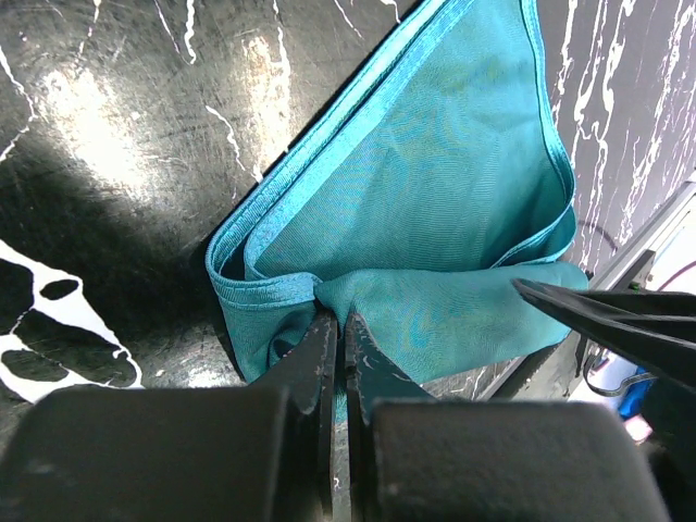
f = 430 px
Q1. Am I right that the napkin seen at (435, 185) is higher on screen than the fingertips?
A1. Yes.

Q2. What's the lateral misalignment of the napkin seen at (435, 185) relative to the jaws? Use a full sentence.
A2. The lateral shift required before the jaws line up with the napkin seen at (435, 185) is 1.5 in right.

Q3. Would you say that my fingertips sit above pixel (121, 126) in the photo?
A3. No.

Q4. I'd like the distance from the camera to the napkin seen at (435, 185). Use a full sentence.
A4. The camera depth at the napkin seen at (435, 185) is 7.2 in.

